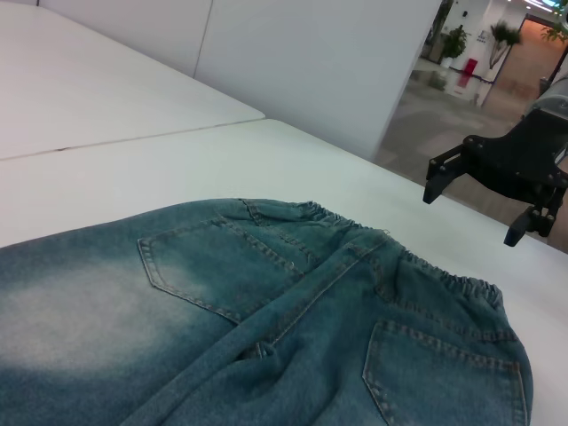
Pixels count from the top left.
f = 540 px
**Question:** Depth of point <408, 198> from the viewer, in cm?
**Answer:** 82.1

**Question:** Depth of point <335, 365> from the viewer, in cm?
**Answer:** 39.9

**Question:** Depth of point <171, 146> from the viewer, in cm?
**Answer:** 69.5

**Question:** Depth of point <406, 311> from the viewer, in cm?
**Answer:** 49.6

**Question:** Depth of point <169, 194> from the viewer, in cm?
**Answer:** 56.9

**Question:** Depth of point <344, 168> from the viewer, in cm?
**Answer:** 85.3

